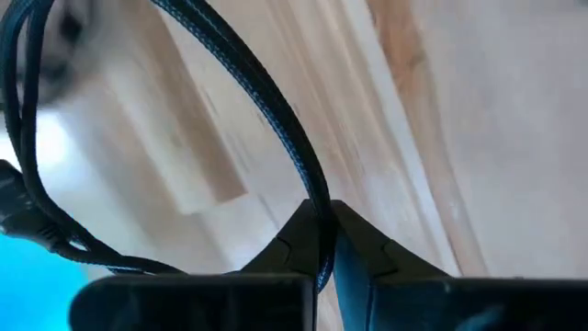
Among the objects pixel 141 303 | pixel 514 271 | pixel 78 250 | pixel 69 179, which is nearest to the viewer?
pixel 141 303

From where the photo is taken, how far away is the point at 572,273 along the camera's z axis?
144 millimetres

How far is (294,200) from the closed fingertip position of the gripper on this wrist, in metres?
0.051

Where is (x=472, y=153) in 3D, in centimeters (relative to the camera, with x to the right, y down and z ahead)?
(8.1, -0.7, 13.6)

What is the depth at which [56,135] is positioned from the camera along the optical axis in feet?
0.575

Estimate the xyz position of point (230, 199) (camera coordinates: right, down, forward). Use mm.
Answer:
(-37, 18, 166)

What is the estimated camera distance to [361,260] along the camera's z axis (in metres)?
0.065

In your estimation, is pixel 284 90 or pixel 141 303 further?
pixel 284 90

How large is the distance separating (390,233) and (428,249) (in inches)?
0.83

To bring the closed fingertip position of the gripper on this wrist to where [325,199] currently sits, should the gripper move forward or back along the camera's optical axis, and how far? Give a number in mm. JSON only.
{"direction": "back", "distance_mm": 19}

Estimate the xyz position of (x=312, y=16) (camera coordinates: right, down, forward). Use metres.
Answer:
(0.007, -0.067, 0.131)

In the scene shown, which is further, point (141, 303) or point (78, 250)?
point (78, 250)

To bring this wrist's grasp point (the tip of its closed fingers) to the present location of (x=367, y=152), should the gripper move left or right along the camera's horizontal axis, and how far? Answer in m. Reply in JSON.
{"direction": "right", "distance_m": 0.025}

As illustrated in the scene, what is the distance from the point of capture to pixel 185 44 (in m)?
0.145

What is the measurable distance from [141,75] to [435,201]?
163 mm

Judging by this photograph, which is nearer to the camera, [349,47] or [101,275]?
[349,47]

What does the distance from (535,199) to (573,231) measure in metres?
0.024

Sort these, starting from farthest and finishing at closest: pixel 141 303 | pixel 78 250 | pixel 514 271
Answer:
pixel 514 271 → pixel 78 250 → pixel 141 303

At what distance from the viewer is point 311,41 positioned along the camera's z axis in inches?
5.30

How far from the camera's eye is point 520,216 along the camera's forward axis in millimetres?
140

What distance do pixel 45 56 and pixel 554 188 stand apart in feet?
0.873

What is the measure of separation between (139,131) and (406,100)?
0.141 m

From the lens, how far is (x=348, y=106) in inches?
5.51

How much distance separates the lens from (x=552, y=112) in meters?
0.125

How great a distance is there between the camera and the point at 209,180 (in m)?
0.165

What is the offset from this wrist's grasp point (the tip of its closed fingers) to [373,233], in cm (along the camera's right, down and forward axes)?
(1.1, -0.2, -3.0)
